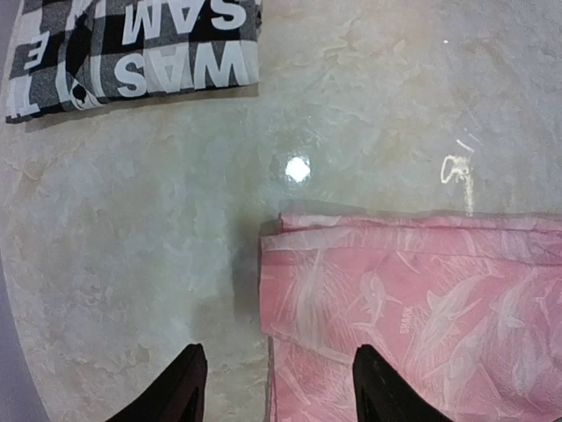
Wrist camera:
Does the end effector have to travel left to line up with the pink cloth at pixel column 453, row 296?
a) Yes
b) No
b
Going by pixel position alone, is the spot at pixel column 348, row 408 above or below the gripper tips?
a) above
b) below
b
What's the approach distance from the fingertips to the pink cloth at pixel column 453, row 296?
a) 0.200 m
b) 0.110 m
b
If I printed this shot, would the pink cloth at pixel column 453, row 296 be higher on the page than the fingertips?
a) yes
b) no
a
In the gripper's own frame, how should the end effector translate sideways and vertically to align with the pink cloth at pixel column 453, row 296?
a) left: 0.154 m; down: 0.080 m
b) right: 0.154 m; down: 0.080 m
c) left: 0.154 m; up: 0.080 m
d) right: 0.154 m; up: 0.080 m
b
